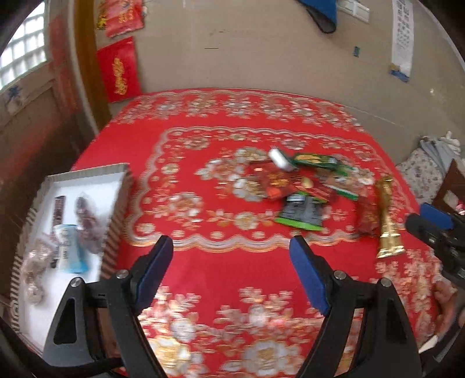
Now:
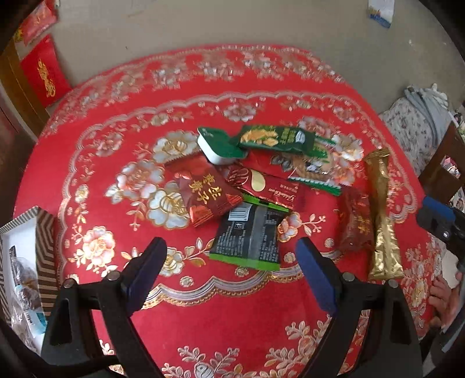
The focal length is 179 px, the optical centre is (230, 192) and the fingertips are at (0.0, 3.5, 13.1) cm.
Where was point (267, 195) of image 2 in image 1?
[312, 191]
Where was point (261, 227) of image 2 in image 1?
[311, 205]
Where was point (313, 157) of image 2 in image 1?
[340, 175]
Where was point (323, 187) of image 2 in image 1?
[346, 194]
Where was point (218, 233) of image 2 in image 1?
[283, 206]
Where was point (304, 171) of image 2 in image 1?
[335, 181]
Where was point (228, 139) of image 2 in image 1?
[287, 157]
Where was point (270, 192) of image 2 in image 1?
[314, 190]
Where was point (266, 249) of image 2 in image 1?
[315, 217]
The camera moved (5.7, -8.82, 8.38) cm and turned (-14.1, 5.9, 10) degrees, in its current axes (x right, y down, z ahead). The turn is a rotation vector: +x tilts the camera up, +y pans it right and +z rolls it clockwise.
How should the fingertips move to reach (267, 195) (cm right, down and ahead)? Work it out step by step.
In image 1: (312, 191)
Lens distortion: small
Corrected for the turn = (312, 191) rotated by (14.1, -5.9, -10) degrees = (288, 134)
Parallax in y = 134 - 195 = -61 px
Pixels from centre = 134 - 192 = -58 px
Depth = (focal length * move down - pixels from centre * move ahead) / parallax = (179 * (-8.82) - (-58) * 8.38) / (-61) = (-1578.78 - (-486.04)) / (-61) = -1092.74 / (-61) = 17.9 cm
Right of the camera = (x - centre x) * depth / focal length = (267 - 230) * 17.9 / 179 = 3.7 cm
Down from the camera = (y - centre y) * depth / focal length = (195 - 192) * 17.9 / 179 = 0.3 cm
Offset = (right, down, depth) - fingertips = (3.7, 0.3, 17.9) - (0.0, 3.5, 13.1) = (3.7, -3.2, 4.8) cm
Between the fingers? no
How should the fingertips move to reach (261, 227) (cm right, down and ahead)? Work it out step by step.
In image 1: (311, 205)
Lens distortion: small
Corrected for the turn = (311, 205) rotated by (14.1, -5.9, -10) degrees = (288, 149)
Parallax in y = 149 - 227 = -78 px
Pixels from centre = 149 - 192 = -43 px
Depth = (focal length * move down - pixels from centre * move ahead) / parallax = (179 * (-8.82) - (-43) * 8.38) / (-78) = (-1578.78 - (-360.34)) / (-78) = -1218.44 / (-78) = 15.6 cm
Right of the camera ~ 2.8 cm
Down from the camera ~ 3.2 cm
Offset = (right, down, depth) - fingertips = (2.8, 3.2, 15.6) - (0.0, 3.5, 13.1) = (2.8, -0.3, 2.5) cm
Between the fingers? no
